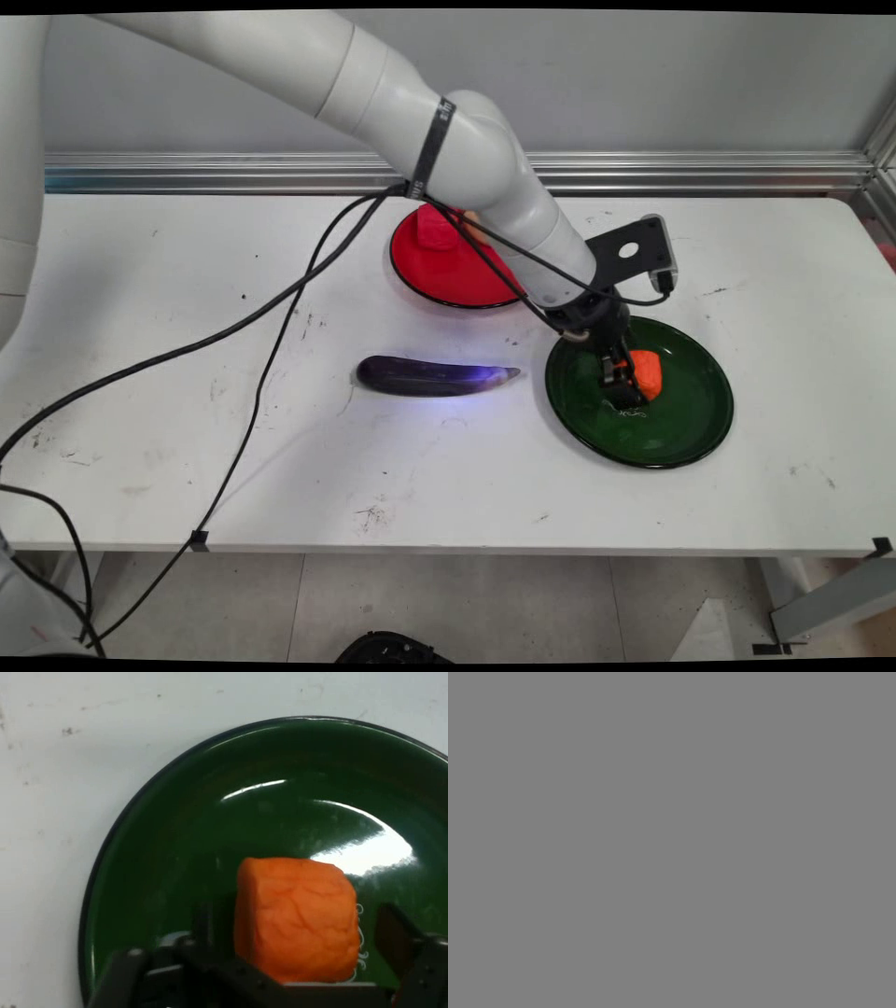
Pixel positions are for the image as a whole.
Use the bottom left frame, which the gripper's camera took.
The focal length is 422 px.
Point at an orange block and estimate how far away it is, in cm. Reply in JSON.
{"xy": [293, 917], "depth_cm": 17.3}
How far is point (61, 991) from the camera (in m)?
0.203
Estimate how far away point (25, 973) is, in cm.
20.6
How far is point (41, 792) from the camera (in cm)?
23.8
